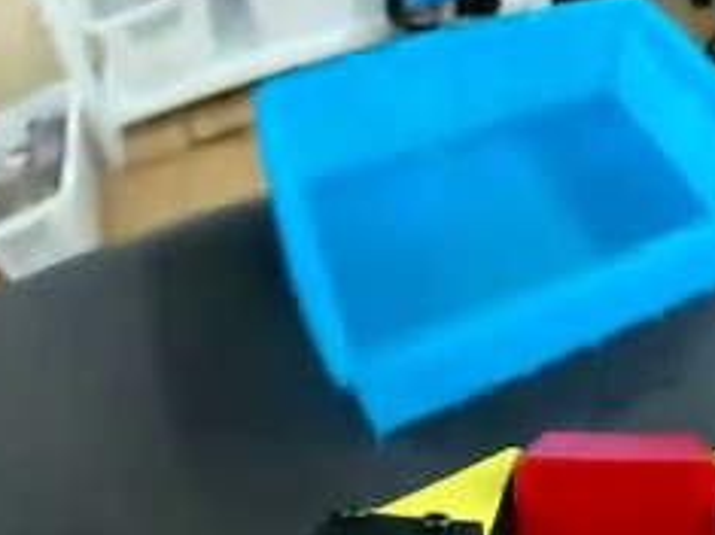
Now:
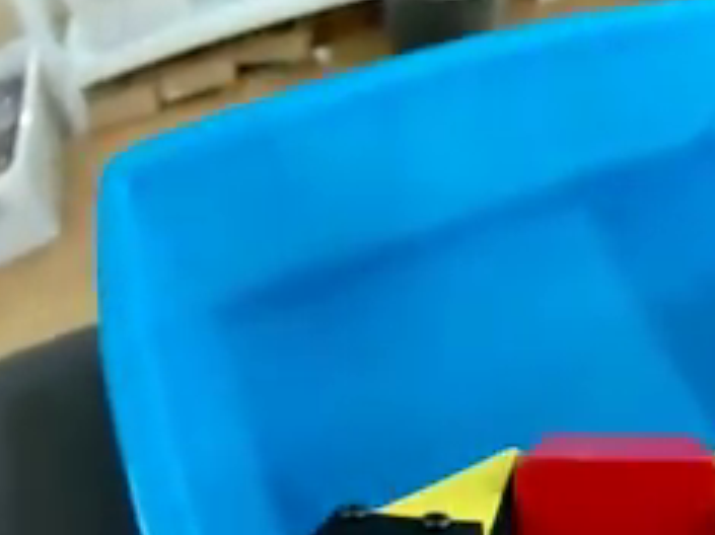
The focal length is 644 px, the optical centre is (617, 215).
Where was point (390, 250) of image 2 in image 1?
[408, 157]
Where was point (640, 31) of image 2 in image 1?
[545, 25]
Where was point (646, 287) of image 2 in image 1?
[558, 175]
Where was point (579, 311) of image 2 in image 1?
[517, 187]
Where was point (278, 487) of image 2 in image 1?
[337, 277]
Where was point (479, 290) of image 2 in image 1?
[458, 176]
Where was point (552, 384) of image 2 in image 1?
[499, 223]
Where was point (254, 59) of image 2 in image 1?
hidden
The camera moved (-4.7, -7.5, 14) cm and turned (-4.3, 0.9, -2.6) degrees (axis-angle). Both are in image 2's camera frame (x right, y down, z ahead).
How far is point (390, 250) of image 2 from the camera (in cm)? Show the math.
Same point in image 1: (408, 157)
Lens distortion: too large to triangulate
Estimated depth ~ 20.1 cm
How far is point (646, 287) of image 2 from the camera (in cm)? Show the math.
Same point in image 1: (558, 175)
Lens distortion: small
Corrected for the turn = (558, 175) rotated by (4.3, -0.9, 2.6) degrees = (550, 123)
Shift in y = 123 - 287 = -164 px
Pixels from centre = 123 - 215 = -92 px
Depth = (focal length * move down - pixels from centre * move ahead) / shift = (644 * (-7.5) - (-92) * 14) / (-164) = (-4830 - (-1288)) / (-164) = -3542 / (-164) = 21.6 cm
